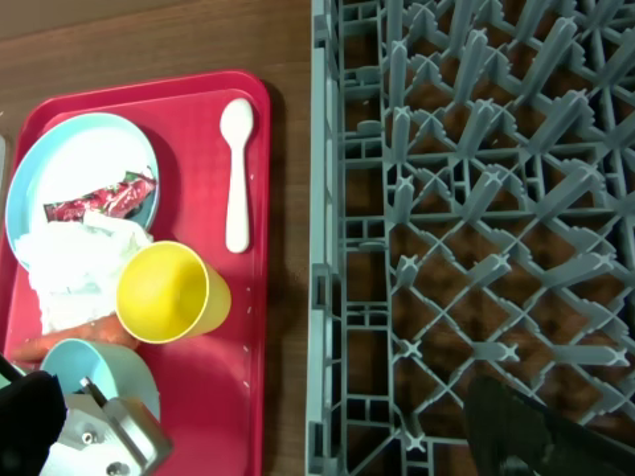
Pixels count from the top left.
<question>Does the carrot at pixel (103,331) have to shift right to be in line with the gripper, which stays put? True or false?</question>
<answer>True.</answer>
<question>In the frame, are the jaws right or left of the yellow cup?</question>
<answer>Right.</answer>
